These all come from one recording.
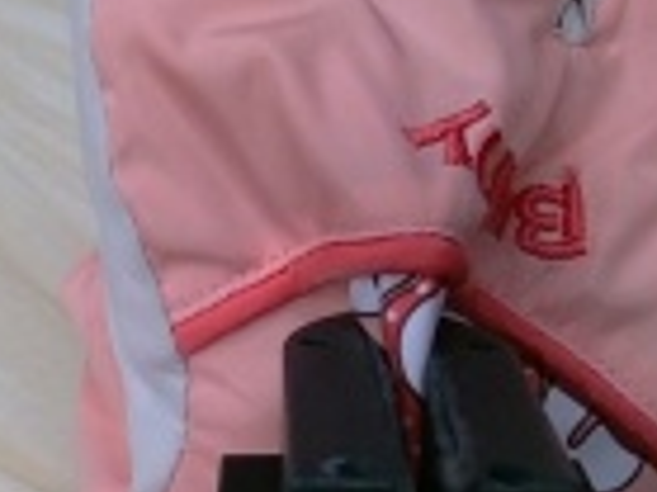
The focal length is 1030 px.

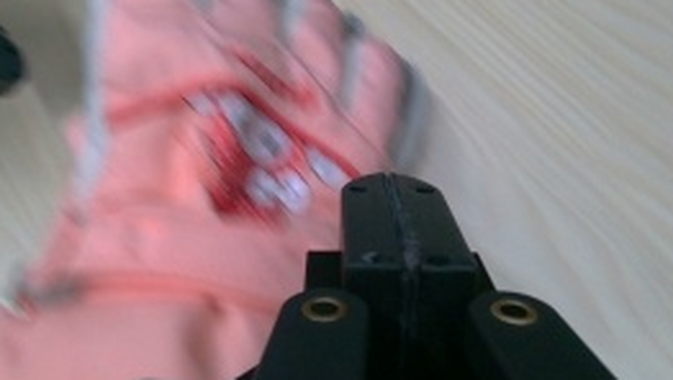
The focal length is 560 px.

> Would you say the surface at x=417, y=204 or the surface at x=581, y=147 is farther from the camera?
surface at x=581, y=147
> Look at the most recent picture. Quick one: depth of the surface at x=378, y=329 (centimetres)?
7.7
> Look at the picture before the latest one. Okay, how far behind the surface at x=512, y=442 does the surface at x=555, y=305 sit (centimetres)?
3.9
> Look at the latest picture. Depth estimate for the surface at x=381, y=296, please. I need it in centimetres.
7.6
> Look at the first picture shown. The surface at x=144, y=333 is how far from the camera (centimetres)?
11.8
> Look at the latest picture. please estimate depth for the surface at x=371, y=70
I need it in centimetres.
22.3
